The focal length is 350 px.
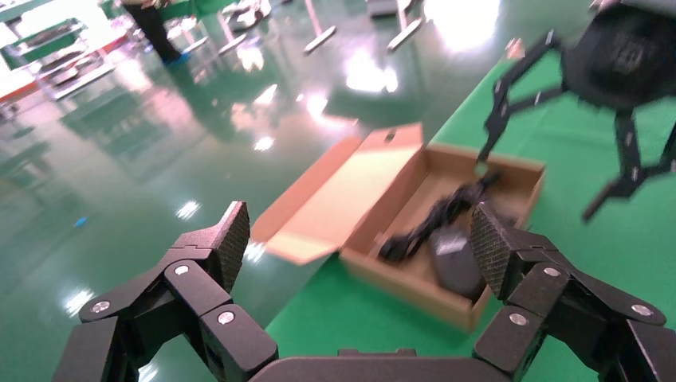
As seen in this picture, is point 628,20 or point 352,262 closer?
point 628,20

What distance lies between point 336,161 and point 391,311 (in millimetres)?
372

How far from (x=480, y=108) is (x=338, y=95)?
7.306 ft

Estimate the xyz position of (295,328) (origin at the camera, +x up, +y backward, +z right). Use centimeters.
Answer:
(-18.4, -47.8, -6.0)

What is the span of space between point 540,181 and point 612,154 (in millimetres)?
144

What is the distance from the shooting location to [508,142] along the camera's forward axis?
2.001 feet

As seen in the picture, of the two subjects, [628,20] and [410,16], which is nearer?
[628,20]

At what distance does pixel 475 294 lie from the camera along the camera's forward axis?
408 millimetres

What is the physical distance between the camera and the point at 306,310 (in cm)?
49.2

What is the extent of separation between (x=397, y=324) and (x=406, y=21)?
373.2 cm

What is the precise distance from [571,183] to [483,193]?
12.5 cm

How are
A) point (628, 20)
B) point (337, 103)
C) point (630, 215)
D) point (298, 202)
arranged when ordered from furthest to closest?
point (337, 103)
point (298, 202)
point (630, 215)
point (628, 20)

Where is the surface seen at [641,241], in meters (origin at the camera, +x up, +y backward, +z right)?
(-0.057, -0.419, 0.369)

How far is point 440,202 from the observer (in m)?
0.523

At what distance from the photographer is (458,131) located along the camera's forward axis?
690 millimetres

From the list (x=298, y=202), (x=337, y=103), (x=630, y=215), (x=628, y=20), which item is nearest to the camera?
(x=628, y=20)

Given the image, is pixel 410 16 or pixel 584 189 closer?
pixel 584 189

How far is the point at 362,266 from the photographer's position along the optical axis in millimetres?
461

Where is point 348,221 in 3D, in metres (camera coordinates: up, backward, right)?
(-0.042, -0.555, 0.016)

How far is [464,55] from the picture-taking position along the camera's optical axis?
8.930ft

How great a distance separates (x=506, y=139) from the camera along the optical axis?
2.017ft

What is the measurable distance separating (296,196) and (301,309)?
0.262 metres

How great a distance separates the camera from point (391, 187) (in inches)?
21.72
